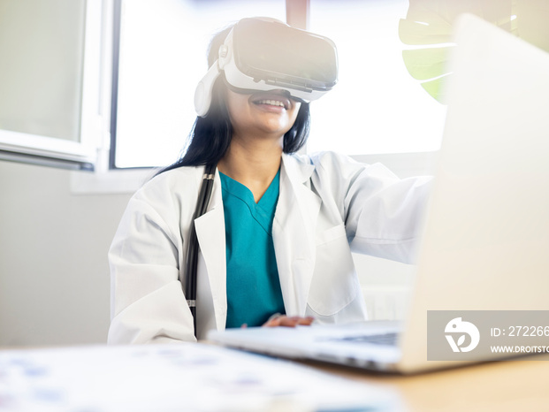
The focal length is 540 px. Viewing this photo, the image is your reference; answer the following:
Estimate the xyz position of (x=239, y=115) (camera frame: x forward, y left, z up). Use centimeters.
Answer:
(133, 9, 22)

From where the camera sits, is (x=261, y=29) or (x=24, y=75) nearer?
(x=261, y=29)

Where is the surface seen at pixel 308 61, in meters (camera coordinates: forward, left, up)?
(1.12, -0.07, 0.30)

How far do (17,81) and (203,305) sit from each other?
5.04 feet

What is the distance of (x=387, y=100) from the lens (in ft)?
6.59

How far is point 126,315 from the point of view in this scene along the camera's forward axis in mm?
946

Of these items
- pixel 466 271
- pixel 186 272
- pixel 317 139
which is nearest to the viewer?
pixel 466 271

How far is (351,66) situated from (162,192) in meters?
1.15

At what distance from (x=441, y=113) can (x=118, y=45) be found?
4.69ft

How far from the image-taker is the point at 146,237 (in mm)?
1096

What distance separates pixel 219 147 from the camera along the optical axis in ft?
4.39

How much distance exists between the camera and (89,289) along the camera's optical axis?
219 centimetres

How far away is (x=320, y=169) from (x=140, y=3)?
157cm

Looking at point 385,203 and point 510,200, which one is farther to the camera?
point 385,203

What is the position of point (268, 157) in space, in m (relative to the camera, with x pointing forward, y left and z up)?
(1.37, 0.02, 0.12)

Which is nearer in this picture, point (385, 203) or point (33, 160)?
point (385, 203)

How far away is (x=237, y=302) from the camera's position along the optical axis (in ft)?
3.81

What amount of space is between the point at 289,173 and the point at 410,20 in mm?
561

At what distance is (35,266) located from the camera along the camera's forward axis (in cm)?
229

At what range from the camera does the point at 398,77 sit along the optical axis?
201cm

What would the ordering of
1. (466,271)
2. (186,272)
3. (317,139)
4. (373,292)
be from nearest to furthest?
(466,271) → (186,272) → (373,292) → (317,139)

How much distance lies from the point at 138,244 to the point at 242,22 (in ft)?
1.65

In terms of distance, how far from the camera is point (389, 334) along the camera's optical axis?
534 millimetres
